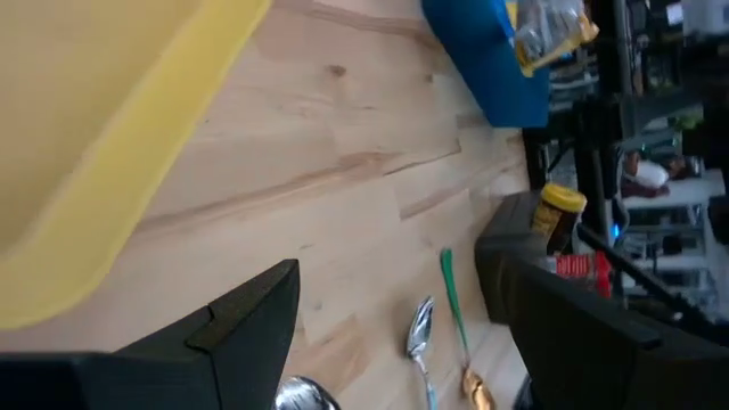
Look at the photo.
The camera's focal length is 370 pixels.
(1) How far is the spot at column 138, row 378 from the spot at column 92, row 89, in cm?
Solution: Roughly 15.3 cm.
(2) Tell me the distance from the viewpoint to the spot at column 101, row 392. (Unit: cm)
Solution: Roughly 3.7 cm.
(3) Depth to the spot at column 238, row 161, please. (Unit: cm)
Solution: Roughly 20.0 cm.
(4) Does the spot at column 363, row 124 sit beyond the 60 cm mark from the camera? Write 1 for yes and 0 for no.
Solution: 0
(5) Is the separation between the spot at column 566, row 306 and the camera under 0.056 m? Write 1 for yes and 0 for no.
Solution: 0
